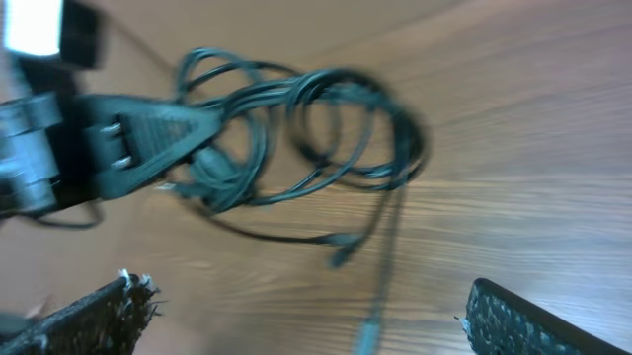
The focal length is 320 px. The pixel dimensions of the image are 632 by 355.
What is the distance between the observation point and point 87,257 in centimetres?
84.6

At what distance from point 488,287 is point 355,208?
406mm

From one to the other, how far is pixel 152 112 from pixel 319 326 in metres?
0.353

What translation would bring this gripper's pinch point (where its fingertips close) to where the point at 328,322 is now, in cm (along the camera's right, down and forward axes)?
(2.0, 16.1, 33.0)

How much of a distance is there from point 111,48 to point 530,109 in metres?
1.070

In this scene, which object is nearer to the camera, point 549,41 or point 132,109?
point 132,109

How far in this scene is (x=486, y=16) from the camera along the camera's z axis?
529mm

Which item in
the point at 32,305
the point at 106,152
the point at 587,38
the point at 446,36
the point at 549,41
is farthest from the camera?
the point at 32,305

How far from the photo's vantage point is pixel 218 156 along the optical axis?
212 mm

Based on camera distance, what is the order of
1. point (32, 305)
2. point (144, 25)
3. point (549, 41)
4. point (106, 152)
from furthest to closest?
point (144, 25), point (32, 305), point (549, 41), point (106, 152)

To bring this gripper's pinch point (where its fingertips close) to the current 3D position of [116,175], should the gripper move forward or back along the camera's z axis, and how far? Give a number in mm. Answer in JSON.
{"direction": "forward", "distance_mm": 102}

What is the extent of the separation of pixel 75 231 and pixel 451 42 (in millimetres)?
984

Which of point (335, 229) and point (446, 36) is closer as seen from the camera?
point (335, 229)

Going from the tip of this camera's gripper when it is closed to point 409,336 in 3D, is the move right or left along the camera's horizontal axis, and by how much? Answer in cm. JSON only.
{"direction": "right", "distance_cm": 10.9}

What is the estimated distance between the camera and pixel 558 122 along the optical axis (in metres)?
0.379

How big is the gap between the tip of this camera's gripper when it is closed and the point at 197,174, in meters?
0.146

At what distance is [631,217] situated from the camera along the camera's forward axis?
30.0 cm

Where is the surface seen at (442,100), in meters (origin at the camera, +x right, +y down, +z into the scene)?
(0.202, -0.118, 0.497)

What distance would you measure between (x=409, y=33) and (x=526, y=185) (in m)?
0.395

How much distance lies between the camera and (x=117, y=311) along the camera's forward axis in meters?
0.077

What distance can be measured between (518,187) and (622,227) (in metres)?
0.094

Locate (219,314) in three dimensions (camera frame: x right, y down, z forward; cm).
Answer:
(-16.2, 24.0, 55.2)

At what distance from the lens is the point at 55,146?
179 millimetres

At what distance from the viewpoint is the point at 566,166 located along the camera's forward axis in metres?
0.351

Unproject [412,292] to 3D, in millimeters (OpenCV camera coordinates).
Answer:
(118, 140, 382)

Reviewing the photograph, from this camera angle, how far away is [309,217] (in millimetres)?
540
